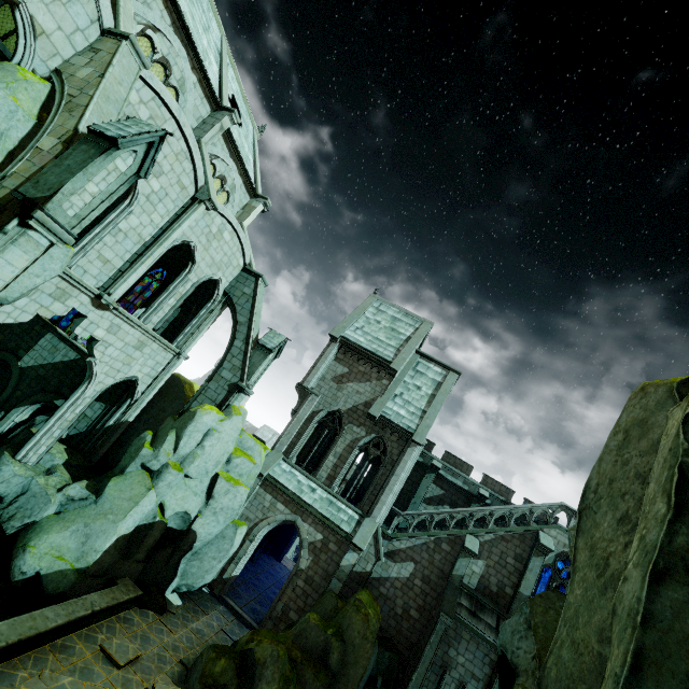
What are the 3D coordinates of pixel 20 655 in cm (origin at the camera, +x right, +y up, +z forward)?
(-897, -861, 955)

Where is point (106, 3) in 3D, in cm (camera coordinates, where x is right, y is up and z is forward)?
(-700, 1001, 1012)

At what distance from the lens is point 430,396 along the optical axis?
23.2m

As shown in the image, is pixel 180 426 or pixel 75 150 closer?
pixel 75 150

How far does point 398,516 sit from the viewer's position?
2005 centimetres

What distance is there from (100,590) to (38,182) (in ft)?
47.7

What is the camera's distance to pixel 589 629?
12.1 feet

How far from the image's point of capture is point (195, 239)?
1705cm

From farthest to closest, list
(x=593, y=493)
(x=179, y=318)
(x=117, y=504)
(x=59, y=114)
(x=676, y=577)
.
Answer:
(x=179, y=318) → (x=117, y=504) → (x=59, y=114) → (x=593, y=493) → (x=676, y=577)

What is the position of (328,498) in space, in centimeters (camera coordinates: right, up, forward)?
(-90, -895, 1995)

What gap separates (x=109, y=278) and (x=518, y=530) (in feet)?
78.1

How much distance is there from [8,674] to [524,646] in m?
12.6

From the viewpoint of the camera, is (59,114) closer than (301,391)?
Yes

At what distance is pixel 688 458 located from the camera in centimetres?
284

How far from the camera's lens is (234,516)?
17.0 m

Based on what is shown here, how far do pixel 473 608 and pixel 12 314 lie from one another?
927 inches

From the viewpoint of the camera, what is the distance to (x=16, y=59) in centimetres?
932

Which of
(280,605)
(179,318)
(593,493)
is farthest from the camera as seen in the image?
(179,318)

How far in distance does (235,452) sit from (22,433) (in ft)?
32.3

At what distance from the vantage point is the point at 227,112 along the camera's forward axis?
1811cm

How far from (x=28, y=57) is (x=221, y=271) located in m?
11.0

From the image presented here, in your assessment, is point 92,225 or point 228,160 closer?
point 228,160

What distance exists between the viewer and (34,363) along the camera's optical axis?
1998 cm
